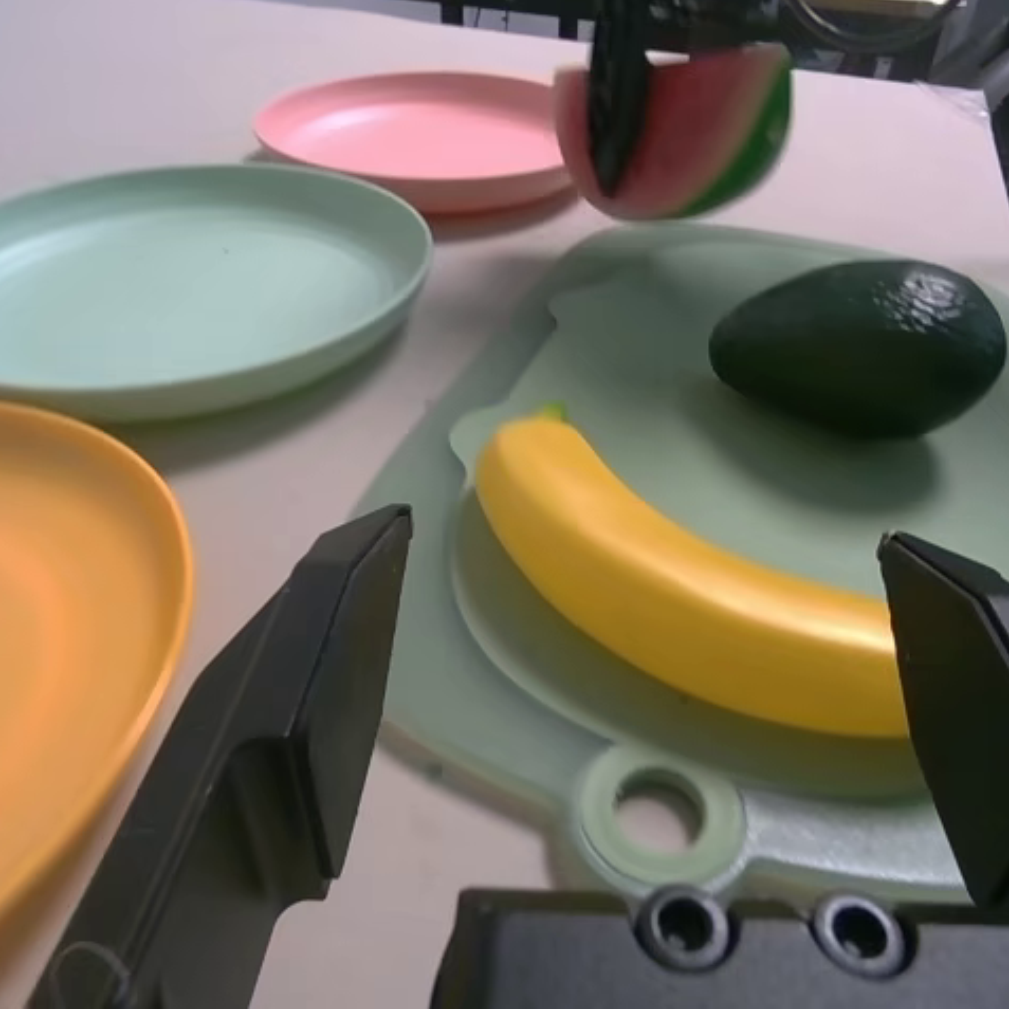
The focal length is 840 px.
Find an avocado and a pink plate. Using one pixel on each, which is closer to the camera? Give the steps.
Avocado: pixel (857, 347), depth ≈ 24.7 cm
Pink plate: pixel (457, 142), depth ≈ 48.5 cm
Compare the depths: 24.7 < 48.5
Closer: avocado
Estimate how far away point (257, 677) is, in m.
0.08
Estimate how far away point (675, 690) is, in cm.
19.7
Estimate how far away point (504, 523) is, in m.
0.21
